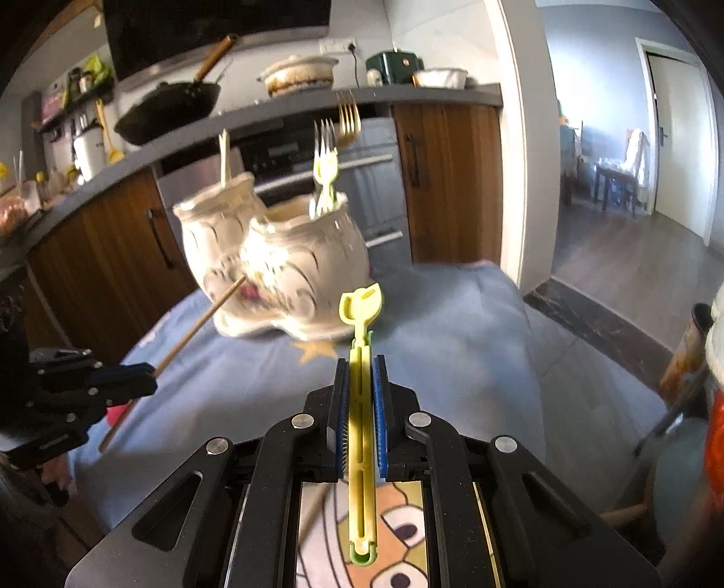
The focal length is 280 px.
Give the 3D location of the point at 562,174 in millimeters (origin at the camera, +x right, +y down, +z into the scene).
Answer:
(1814, -1131, 1859)

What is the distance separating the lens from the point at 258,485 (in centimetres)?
5.3

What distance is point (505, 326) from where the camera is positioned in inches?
8.75

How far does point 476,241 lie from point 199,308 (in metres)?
0.908

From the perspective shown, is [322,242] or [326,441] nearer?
[326,441]

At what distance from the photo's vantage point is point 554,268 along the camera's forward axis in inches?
46.04

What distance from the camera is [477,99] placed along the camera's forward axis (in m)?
0.649

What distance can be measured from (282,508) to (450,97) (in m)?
0.882

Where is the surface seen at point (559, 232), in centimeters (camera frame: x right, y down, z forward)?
(132.7, -44.9, 149.6)

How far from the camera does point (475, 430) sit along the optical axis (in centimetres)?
15.4

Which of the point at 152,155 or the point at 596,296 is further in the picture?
the point at 596,296

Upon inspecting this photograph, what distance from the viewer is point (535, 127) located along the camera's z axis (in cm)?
68.2

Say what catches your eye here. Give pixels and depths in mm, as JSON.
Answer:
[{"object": "wok", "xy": [172, 104], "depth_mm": 469}, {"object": "dark counter", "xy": [315, 104], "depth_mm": 499}, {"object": "yellow-green plastic fork", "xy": [362, 316], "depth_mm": 148}]

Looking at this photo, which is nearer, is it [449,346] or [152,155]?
[449,346]

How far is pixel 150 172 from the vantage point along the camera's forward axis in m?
0.426

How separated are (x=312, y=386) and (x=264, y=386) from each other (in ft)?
0.143

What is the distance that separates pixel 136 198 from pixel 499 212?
1.131 m

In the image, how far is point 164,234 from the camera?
49.5cm
